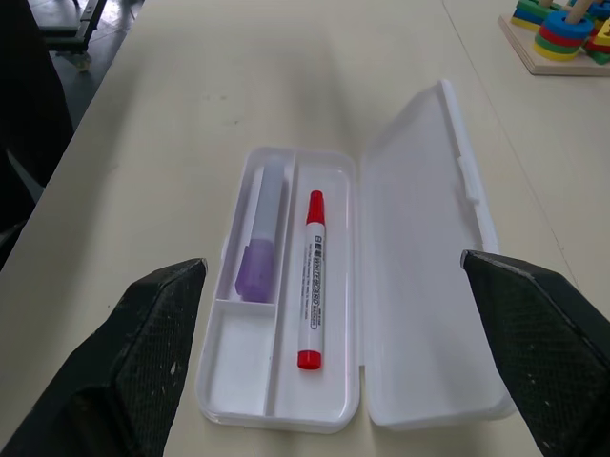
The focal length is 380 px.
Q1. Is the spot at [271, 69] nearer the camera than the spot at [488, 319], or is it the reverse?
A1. spot at [488, 319]

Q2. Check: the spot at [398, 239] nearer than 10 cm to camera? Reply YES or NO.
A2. NO

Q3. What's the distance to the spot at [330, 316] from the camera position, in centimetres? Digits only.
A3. 23.6

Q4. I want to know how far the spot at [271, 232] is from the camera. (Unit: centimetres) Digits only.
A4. 25.3

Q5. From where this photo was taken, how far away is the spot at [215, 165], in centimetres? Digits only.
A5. 31.1

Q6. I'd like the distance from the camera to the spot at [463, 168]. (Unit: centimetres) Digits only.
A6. 18.1

